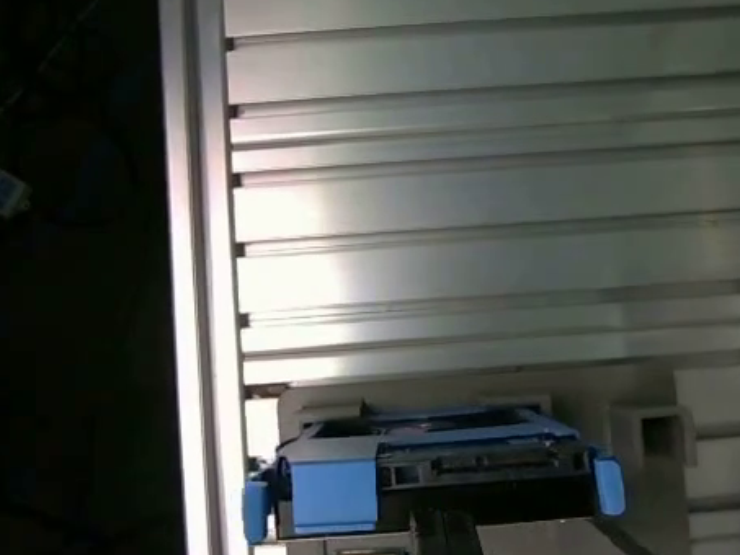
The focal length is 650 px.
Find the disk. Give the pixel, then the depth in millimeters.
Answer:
(443,469), 199 millimeters

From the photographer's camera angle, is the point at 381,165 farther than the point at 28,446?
No

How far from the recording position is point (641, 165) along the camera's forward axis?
35.8cm

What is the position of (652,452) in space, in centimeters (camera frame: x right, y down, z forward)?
(14.7, 9.1, 32.6)

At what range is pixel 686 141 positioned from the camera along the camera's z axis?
14.08 inches

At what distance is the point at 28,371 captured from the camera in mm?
1179

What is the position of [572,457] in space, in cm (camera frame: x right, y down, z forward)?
(6.4, 5.7, 19.9)

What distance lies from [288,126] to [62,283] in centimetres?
97.4

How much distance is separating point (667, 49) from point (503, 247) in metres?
0.148

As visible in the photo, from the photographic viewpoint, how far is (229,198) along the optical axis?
0.367 meters

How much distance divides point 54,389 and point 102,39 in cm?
65.0

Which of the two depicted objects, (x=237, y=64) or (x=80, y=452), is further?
(x=80, y=452)

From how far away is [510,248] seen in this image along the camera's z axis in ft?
1.172

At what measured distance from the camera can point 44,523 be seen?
1.162 metres

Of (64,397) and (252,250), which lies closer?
(252,250)

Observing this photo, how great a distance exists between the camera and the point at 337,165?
365 mm

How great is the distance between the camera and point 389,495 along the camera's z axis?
7.80 inches

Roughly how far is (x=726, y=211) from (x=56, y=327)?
113.8 centimetres
